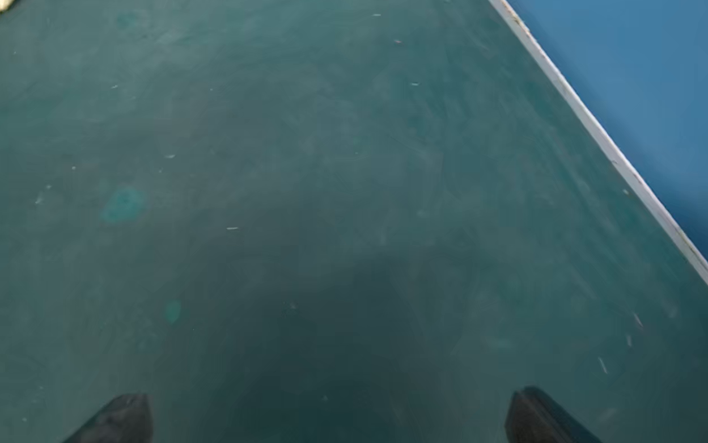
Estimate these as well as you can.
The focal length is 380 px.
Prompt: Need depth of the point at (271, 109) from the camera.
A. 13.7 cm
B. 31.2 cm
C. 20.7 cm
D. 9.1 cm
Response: C. 20.7 cm

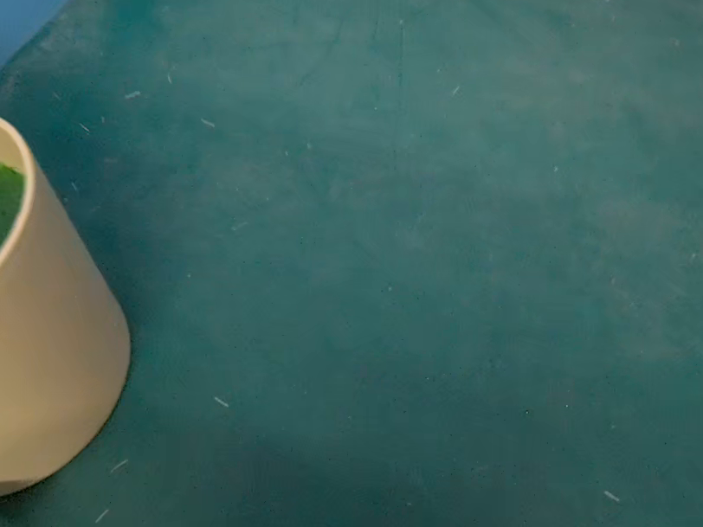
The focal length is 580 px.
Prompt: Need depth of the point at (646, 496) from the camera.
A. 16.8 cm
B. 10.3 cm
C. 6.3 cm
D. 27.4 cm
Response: A. 16.8 cm

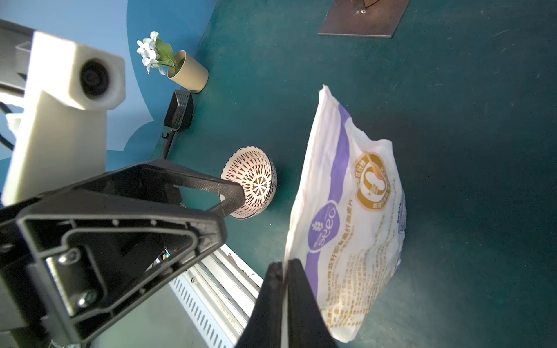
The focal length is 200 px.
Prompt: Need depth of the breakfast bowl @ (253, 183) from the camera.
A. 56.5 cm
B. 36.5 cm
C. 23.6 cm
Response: B. 36.5 cm

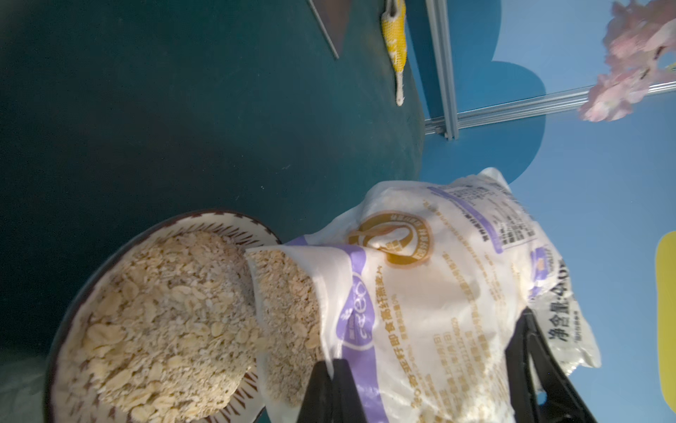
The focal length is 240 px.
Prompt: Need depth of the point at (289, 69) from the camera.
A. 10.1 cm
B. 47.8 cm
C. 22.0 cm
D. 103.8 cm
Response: C. 22.0 cm

